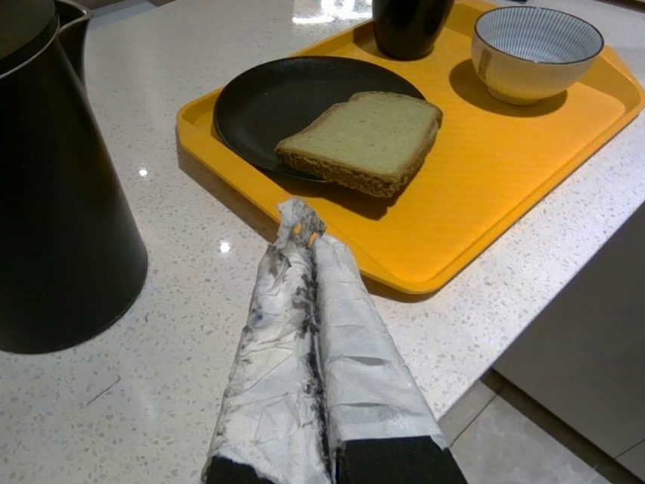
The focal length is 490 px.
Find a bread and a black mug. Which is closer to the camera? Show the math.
Bread: pixel (362, 146), depth ≈ 39.3 cm
Black mug: pixel (409, 27), depth ≈ 51.8 cm
Compare the depths: 39.3 < 51.8
Closer: bread
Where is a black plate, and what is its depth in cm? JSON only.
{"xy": [281, 93], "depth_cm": 49.7}
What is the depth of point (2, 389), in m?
0.31
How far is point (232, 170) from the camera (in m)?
0.39
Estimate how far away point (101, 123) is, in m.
0.49
